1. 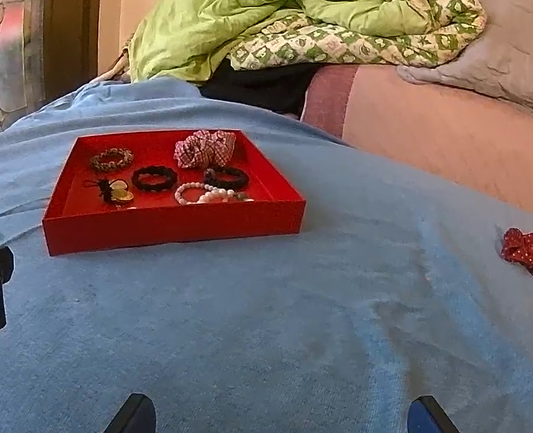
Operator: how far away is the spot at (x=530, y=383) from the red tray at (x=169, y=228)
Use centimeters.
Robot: about 32.1 cm
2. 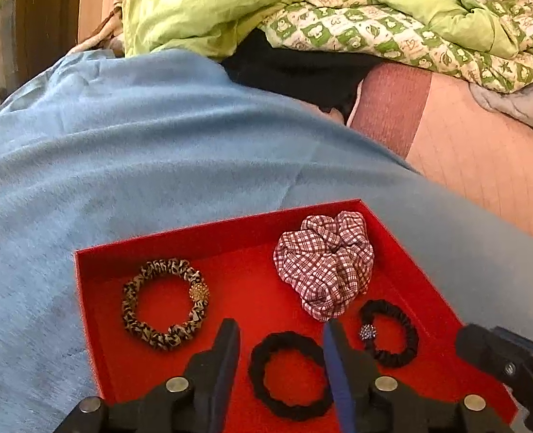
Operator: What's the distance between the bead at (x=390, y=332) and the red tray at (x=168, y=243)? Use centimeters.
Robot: about 17.4 cm
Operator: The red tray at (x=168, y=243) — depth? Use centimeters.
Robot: about 18.7 cm
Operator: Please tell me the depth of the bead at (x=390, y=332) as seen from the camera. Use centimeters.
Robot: about 20.2 cm
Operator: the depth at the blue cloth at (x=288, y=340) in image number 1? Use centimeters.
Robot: about 22.3 cm
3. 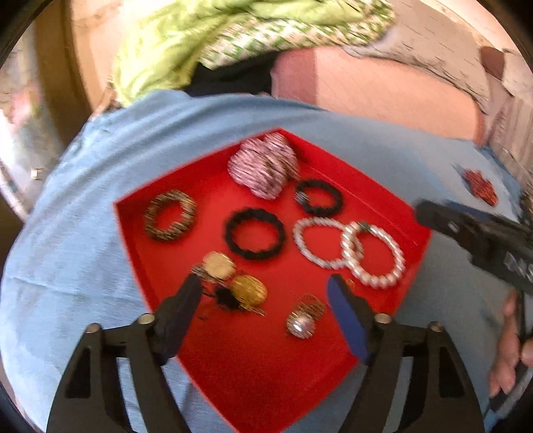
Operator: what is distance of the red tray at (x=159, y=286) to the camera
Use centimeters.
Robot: about 15.1 cm
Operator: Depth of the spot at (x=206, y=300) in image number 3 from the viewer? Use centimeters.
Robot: about 14.8 cm
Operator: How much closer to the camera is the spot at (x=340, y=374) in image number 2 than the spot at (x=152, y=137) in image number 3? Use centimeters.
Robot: 22.1 cm
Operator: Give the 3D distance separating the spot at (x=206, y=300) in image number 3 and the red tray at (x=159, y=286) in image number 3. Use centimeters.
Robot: about 4.4 cm
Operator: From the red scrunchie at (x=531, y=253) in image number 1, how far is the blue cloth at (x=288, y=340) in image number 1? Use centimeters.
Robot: about 31.8 cm
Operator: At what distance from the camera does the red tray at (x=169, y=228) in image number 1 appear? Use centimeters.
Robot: about 30.5 cm
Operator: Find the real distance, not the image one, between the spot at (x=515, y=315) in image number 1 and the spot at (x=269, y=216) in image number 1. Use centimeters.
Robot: about 25.4 cm
